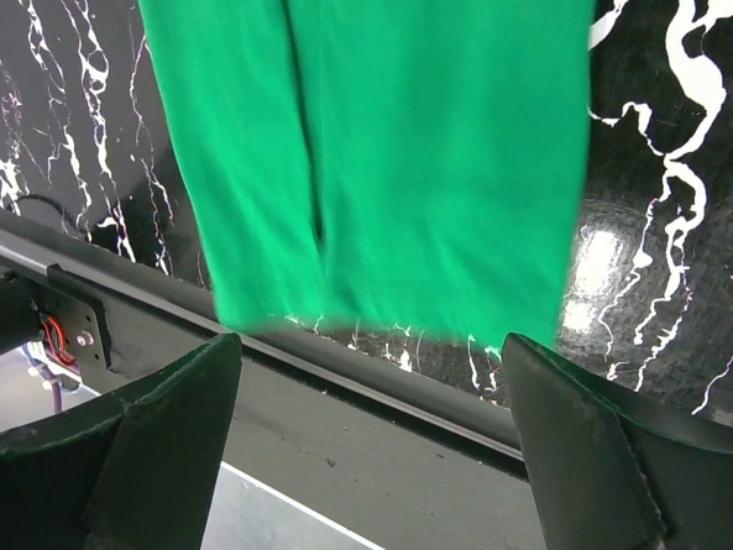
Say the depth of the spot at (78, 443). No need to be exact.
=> about 3 inches
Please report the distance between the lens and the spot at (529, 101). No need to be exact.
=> about 8 inches
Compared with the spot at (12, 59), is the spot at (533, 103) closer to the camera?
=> yes
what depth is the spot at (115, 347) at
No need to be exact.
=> about 17 inches
